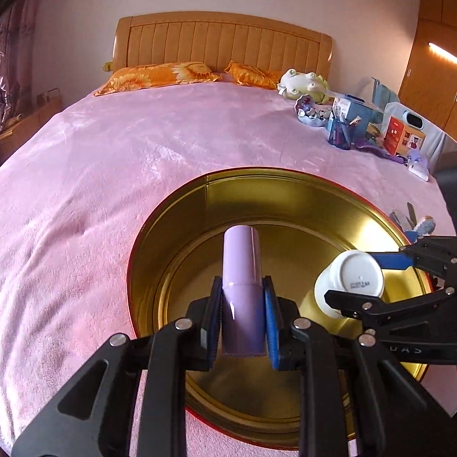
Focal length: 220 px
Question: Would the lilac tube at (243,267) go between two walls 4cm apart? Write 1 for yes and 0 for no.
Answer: 1

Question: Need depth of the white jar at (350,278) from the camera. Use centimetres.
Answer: 17.2cm

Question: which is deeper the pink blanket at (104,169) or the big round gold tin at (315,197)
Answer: the pink blanket

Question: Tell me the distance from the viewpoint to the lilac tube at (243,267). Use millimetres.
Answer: 110mm

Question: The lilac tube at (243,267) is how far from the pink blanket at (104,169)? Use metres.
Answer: 0.397m

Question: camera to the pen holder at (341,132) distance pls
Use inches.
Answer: 23.9in

